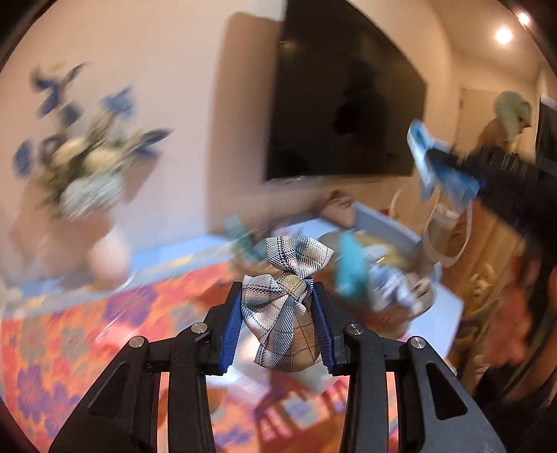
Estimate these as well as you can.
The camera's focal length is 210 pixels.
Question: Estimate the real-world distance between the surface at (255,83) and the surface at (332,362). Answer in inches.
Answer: Approx. 20 inches.

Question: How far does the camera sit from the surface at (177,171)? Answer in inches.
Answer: Approx. 16 inches.

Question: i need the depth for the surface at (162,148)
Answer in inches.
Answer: Approx. 14 inches.

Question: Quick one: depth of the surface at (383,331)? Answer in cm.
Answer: Approx. 31 centimeters.

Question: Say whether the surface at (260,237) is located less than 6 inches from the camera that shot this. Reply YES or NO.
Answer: NO.

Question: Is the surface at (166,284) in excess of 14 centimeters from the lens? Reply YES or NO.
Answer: YES.

